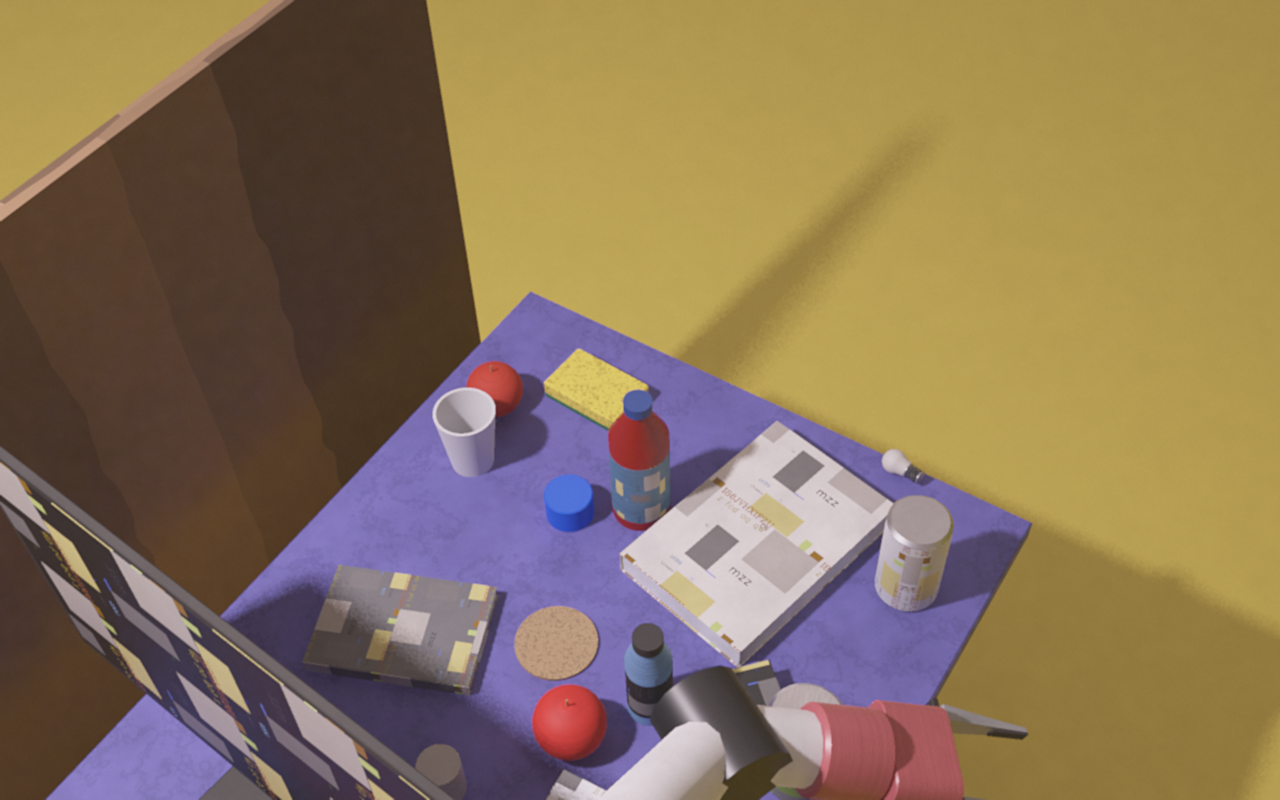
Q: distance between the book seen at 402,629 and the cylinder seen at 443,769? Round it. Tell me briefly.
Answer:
Straight line: 0.2m.
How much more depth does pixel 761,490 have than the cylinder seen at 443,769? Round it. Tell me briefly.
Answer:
Pixel 761,490 is farther by 0.2m.
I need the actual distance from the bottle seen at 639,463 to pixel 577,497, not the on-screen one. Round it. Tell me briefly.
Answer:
I get 0.1m.
